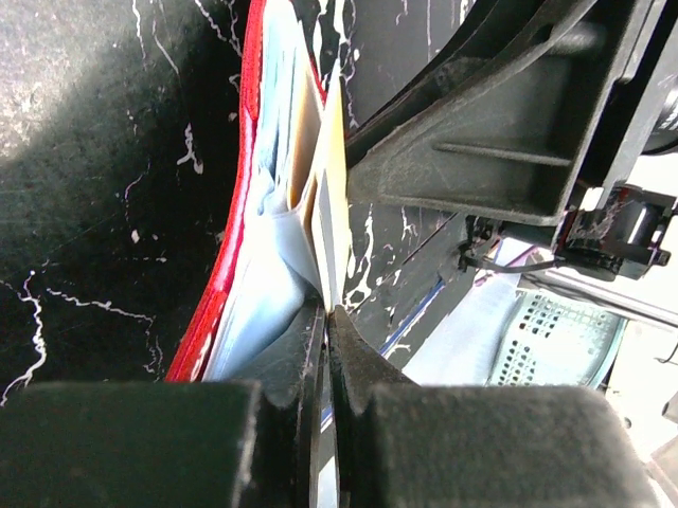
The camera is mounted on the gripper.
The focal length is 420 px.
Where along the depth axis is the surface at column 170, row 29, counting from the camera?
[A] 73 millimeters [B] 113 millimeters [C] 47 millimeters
[B] 113 millimeters
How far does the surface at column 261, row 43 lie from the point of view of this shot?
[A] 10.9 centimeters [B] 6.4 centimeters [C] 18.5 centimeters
[A] 10.9 centimeters
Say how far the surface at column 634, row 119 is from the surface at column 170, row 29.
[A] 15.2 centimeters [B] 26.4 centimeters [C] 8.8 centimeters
[A] 15.2 centimeters
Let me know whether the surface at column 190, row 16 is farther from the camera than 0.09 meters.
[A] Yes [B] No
[A] Yes
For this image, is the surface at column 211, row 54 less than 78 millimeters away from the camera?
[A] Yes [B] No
[B] No
